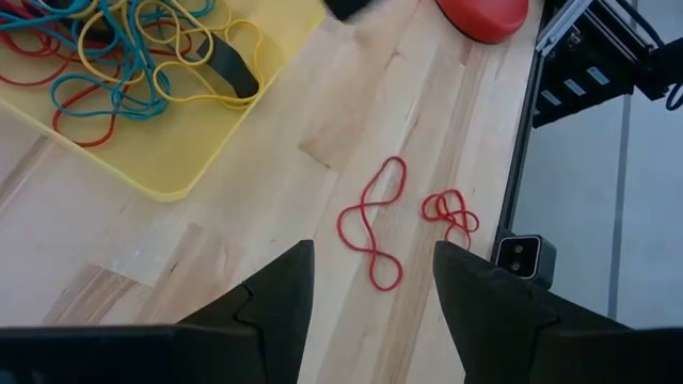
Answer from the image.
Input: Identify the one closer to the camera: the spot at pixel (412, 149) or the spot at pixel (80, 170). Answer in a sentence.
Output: The spot at pixel (80, 170) is nearer the lens.
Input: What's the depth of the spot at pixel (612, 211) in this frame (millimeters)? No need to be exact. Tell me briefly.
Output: 1926 mm from the camera.
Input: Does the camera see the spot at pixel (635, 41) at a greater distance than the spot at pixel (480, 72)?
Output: yes
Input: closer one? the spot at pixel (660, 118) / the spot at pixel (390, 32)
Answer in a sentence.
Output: The nearer one is the spot at pixel (390, 32).
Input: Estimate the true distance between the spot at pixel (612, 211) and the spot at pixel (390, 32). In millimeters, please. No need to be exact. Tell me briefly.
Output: Looks like 2147 mm.
